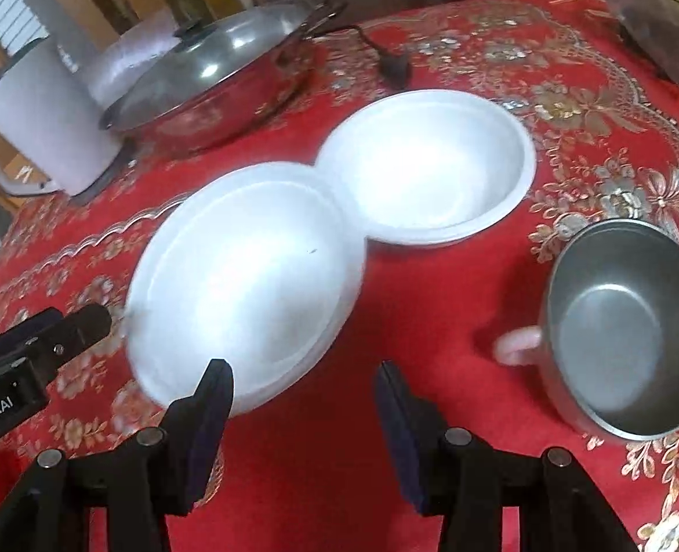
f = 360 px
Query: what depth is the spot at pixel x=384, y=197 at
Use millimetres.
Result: Roughly 233 mm from the viewpoint.
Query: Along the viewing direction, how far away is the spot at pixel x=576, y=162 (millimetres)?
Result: Roughly 208 mm.
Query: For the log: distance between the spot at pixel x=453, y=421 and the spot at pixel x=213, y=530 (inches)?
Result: I get 5.8 in.
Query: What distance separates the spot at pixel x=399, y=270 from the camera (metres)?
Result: I'd say 0.212 m.
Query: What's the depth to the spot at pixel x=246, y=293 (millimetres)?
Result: The depth is 233 mm.
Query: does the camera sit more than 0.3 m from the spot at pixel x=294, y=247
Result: no
